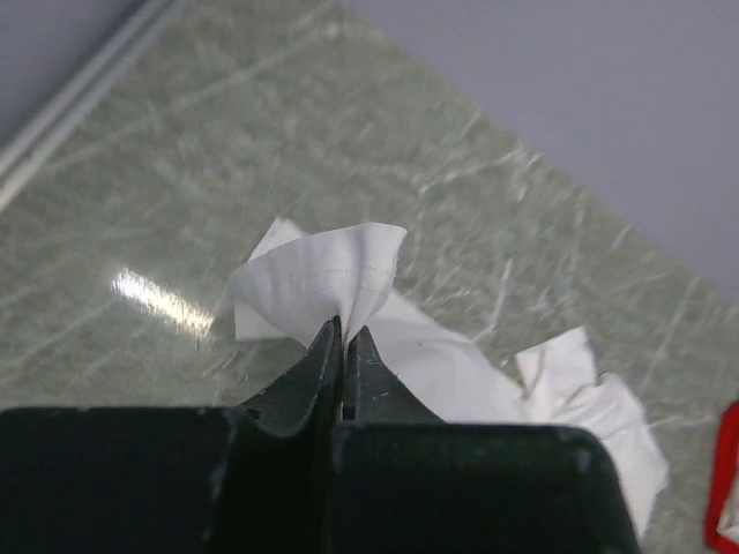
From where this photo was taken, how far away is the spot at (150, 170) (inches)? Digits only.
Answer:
16.6
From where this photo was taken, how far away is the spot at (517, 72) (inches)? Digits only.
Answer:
20.9
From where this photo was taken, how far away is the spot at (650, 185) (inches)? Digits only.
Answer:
23.0
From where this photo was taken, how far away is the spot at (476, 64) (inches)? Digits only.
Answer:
21.4
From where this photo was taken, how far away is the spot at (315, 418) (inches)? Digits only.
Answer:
2.9
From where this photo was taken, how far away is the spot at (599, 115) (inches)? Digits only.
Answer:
21.0
